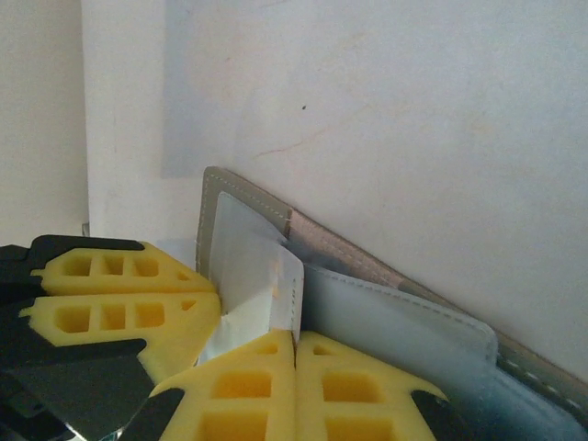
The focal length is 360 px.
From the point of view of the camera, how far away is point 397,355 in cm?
7.8

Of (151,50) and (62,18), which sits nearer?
(151,50)

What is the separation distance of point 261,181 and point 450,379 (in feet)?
0.278

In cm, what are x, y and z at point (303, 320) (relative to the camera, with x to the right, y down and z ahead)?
(0.3, 2.8, 10.3)

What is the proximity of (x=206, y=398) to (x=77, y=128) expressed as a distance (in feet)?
1.950

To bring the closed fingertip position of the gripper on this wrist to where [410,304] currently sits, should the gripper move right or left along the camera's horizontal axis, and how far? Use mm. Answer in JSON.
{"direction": "right", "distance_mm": 23}

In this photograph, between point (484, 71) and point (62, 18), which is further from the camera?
point (62, 18)

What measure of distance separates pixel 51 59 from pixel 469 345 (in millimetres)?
612

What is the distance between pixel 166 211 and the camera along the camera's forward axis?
0.221m

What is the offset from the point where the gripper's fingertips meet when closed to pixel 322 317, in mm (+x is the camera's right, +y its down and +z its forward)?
(7, -8, 3)

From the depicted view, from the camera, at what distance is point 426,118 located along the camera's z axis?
74 millimetres

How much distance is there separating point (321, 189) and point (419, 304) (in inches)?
1.69

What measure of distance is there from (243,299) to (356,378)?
72mm

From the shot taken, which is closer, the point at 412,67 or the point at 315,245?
the point at 412,67

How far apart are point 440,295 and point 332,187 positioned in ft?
0.130

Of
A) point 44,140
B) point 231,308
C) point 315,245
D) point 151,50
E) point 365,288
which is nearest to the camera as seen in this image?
point 365,288

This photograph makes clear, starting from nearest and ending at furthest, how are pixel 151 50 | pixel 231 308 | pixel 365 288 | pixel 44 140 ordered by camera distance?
pixel 365 288
pixel 231 308
pixel 151 50
pixel 44 140

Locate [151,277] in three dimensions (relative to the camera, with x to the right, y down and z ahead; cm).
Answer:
(-5.6, 2.3, 14.4)

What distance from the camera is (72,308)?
122 mm

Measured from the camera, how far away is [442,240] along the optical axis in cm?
7.3

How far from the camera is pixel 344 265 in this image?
3.78 inches

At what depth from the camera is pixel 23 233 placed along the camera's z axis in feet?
1.840

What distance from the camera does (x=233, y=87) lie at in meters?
0.139

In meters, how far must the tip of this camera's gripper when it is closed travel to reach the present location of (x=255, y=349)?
0.018

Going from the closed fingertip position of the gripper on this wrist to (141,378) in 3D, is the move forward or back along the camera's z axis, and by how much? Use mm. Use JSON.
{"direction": "forward", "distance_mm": 29}

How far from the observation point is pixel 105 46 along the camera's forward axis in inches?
13.72

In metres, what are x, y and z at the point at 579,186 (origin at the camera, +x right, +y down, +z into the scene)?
(0.043, -0.005, 0.054)
